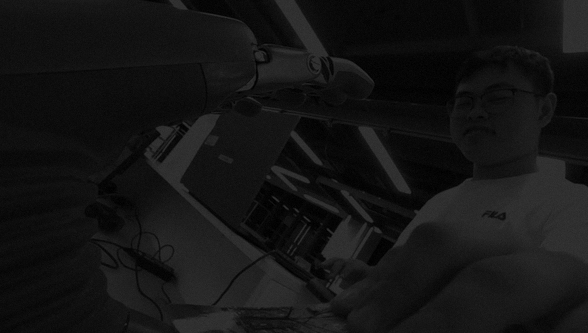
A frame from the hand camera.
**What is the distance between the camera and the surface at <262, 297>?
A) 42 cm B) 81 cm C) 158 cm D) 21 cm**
A

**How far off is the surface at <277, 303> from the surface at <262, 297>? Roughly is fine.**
3 cm

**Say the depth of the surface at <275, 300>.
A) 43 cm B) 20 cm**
A

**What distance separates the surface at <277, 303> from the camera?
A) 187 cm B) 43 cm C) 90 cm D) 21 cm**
B

